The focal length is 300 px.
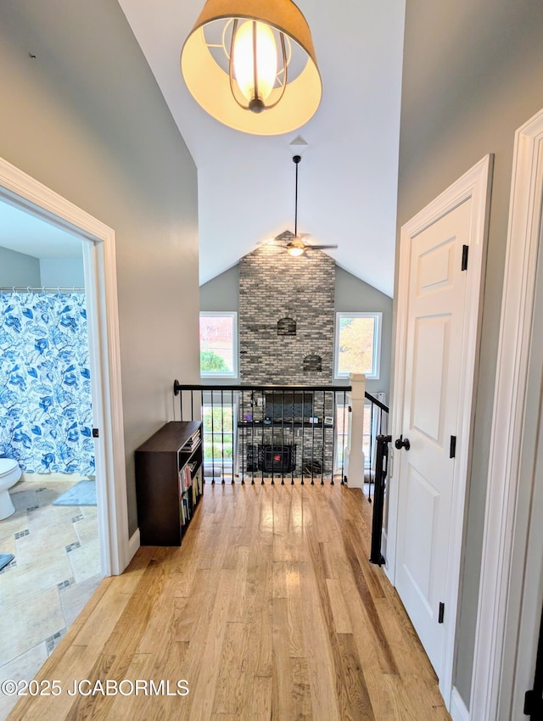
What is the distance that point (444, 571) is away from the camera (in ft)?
4.07

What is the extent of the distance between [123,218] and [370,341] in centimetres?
719

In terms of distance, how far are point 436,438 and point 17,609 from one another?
7.86ft

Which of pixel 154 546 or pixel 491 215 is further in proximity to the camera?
pixel 154 546

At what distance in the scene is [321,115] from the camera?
264 cm

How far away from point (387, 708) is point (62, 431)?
136 inches

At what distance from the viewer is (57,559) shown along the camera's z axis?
2.03 meters

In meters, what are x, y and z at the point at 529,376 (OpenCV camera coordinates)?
(0.74, 0.04, 0.85)

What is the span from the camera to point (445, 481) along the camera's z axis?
1238 millimetres

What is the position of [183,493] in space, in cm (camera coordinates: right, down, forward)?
(-66, 99, 221)

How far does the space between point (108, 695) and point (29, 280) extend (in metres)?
3.98

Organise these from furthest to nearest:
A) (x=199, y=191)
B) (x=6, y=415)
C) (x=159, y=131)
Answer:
(x=199, y=191) > (x=6, y=415) > (x=159, y=131)

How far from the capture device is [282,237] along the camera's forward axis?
7336mm

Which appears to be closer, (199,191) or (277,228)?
(199,191)

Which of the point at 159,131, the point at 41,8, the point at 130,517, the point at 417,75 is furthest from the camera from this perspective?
the point at 159,131

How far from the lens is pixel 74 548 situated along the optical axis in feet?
7.03

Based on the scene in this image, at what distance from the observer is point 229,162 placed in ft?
10.8

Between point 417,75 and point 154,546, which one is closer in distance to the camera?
point 417,75

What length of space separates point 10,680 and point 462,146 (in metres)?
2.88

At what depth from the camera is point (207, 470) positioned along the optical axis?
830 cm

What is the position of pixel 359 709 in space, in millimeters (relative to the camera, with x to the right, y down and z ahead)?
(344, 1367, 1159)

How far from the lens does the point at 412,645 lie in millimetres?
1410

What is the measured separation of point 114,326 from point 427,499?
1.88 meters
